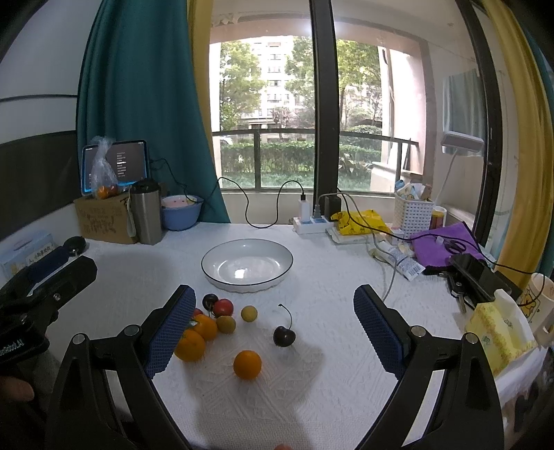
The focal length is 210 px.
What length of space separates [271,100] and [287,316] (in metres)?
2.03

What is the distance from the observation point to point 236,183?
6.983 feet

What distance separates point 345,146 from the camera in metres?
1.93

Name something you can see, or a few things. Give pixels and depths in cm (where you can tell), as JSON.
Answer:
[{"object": "window", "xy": [277, 103]}, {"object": "empty plate", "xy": [215, 267], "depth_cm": 40.7}]

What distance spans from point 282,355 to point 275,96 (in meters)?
2.11

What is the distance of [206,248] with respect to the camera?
498 mm

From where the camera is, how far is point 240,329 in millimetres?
271

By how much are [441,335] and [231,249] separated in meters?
0.43

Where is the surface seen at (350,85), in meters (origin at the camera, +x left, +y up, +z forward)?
(-0.855, 1.566, 1.882)

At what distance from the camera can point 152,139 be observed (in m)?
0.60

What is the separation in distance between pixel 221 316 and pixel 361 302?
8.86 inches

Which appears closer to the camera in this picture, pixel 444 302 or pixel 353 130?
pixel 444 302

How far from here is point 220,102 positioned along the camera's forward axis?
1.85 metres

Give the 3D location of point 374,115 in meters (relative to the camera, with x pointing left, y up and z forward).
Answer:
(-1.147, 1.274, 2.011)

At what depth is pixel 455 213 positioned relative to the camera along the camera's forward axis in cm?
151.6

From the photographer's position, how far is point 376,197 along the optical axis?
76.95 inches

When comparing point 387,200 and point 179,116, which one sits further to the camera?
point 387,200

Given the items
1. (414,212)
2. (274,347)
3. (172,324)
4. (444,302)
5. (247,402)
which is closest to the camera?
(172,324)
